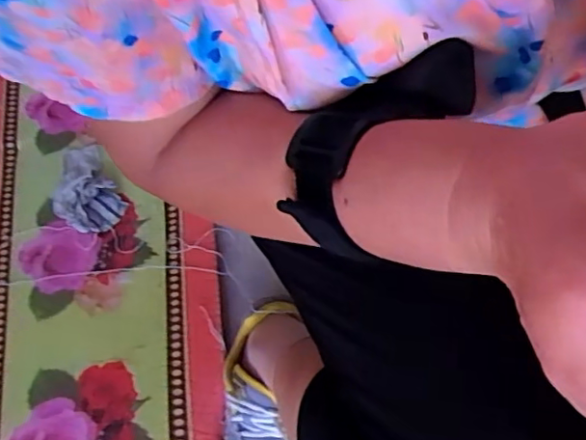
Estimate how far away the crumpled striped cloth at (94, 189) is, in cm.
77.4
